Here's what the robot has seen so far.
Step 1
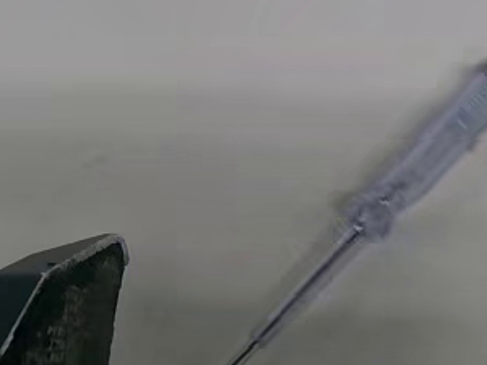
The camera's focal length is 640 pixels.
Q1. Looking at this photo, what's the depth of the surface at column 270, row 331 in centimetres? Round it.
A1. 15 centimetres

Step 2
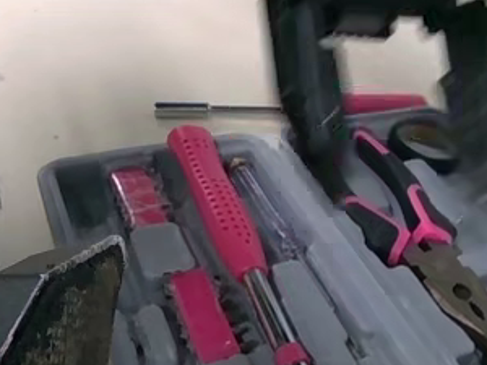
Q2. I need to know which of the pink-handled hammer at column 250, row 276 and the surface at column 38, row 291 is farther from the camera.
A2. The pink-handled hammer at column 250, row 276

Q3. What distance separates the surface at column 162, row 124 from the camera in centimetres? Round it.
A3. 40 centimetres

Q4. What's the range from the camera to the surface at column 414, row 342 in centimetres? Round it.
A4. 25 centimetres

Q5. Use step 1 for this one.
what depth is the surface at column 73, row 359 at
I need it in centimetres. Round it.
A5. 8 centimetres

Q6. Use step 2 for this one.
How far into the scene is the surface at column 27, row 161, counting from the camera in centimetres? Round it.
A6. 36 centimetres

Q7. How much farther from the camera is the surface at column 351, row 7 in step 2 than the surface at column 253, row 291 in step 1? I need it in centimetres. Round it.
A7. 7 centimetres

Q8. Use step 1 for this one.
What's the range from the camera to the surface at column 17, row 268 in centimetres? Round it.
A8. 8 centimetres

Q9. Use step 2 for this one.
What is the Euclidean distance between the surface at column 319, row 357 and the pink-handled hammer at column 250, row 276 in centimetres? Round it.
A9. 4 centimetres

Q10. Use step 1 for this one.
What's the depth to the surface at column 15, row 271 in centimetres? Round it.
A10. 7 centimetres

